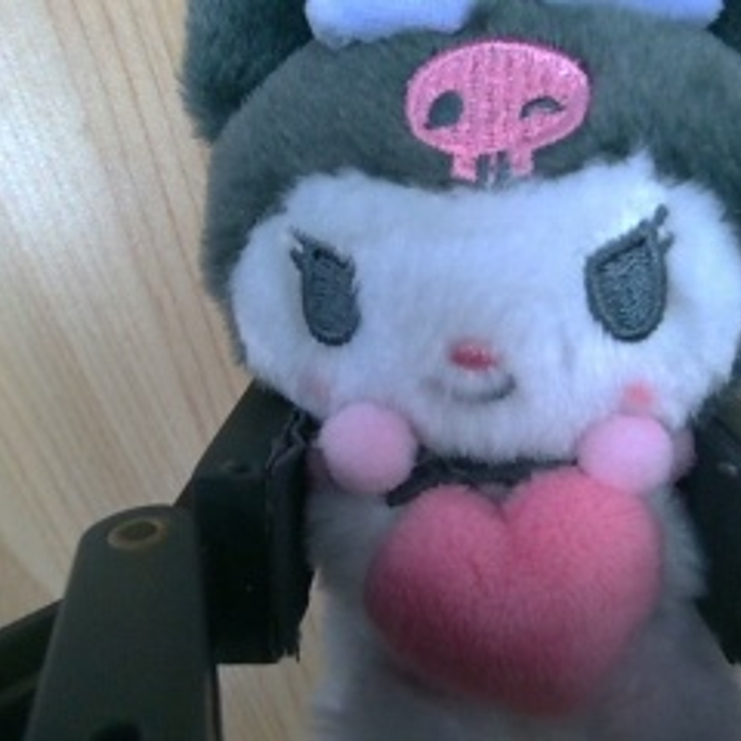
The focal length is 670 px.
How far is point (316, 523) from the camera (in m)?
0.079
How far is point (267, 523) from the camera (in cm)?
7.0
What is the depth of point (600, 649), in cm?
6.4
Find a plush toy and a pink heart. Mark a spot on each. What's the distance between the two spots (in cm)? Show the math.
Plush toy: pixel (504, 239), depth: about 6.5 cm
Pink heart: pixel (514, 581), depth: about 6.4 cm
Difference across the image: about 3.3 cm
Depth difference = 6.5 - 6.4 = 0.1 cm
Distance = sqrt(difference across the image^2 + depth difference^2) = sqrt(3.3^2 + 0.1^2) = 3.3 cm
